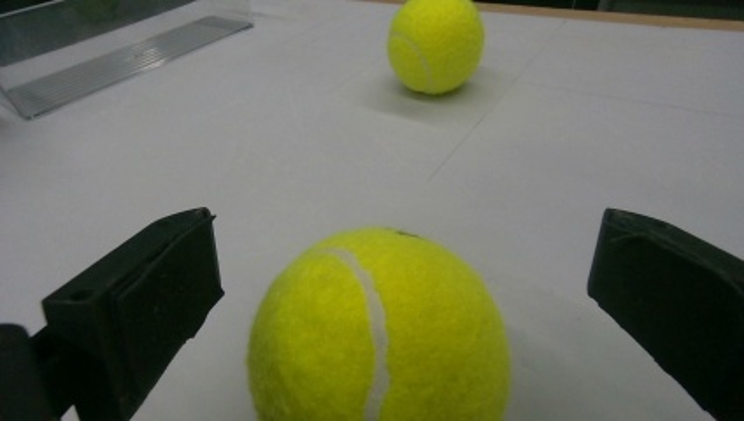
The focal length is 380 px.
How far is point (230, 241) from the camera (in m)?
0.186
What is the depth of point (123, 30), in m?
0.339
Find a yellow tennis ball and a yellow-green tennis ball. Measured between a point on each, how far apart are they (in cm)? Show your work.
Yellow tennis ball: pixel (436, 37), depth: about 23.4 cm
Yellow-green tennis ball: pixel (378, 346), depth: about 7.5 cm
Gap in the image plane: about 13.8 cm
Depth gap = 23.4 - 7.5 = 15.9 cm
Total distance = sqrt(gap in the image plane^2 + depth gap^2) = sqrt(13.8^2 + 15.9^2) = 21.1 cm
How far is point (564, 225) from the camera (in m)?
0.174
